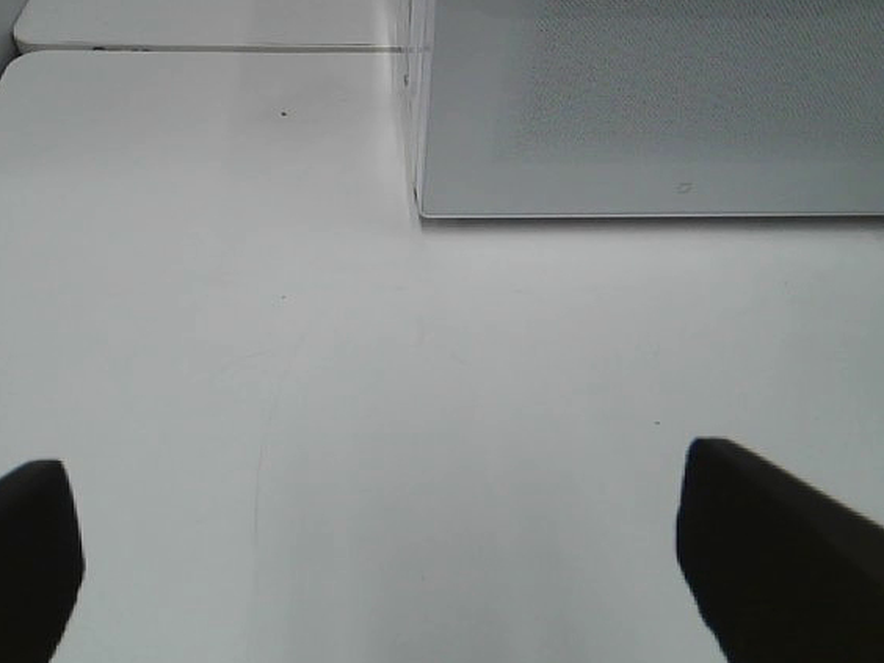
How far should I advance the hand so its fingertips are level with the white box-shaped microwave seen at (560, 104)?
=> 382 mm.
For the fingers to point straight at the white box-shaped microwave, how much horizontal and vertical travel is needed?
=> Right 113 mm, then up 37 mm.
